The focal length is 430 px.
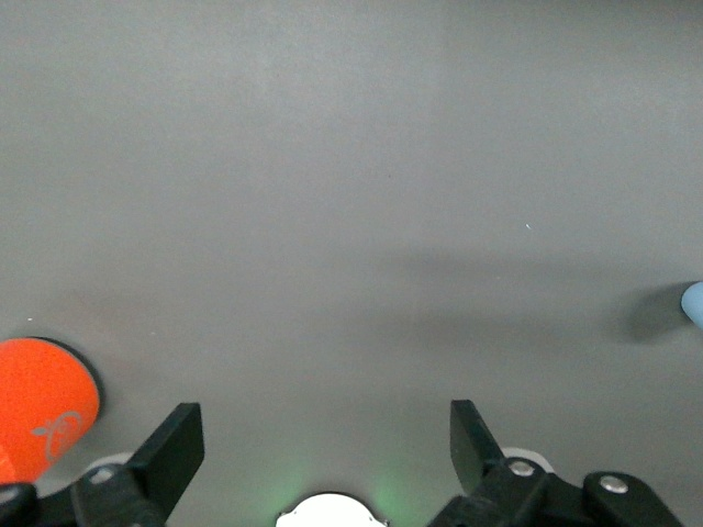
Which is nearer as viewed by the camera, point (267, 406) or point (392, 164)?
point (392, 164)

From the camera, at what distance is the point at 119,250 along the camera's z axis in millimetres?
591

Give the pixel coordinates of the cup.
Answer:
[693,306]

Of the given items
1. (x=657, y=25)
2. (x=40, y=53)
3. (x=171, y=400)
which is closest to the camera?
(x=657, y=25)

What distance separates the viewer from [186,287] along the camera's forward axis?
601mm

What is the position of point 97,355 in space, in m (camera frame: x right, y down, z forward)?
(-0.392, 0.132, 0.642)

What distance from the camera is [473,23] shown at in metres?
0.488

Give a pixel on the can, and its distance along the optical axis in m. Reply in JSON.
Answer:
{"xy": [38, 401], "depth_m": 0.557}

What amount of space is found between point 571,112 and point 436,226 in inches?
8.27

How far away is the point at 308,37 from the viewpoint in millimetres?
502

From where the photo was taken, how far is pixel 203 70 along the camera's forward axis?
0.518 metres

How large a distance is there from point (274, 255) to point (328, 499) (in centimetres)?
41.2

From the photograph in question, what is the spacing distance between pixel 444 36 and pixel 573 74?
159mm

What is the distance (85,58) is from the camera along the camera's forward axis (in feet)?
1.709

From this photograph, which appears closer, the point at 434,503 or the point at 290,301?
the point at 290,301

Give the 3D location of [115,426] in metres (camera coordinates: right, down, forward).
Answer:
(-0.383, 0.254, 0.677)

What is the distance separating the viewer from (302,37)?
1.647 ft

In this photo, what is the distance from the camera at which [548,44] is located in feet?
1.607

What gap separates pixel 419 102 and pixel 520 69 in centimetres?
12.3
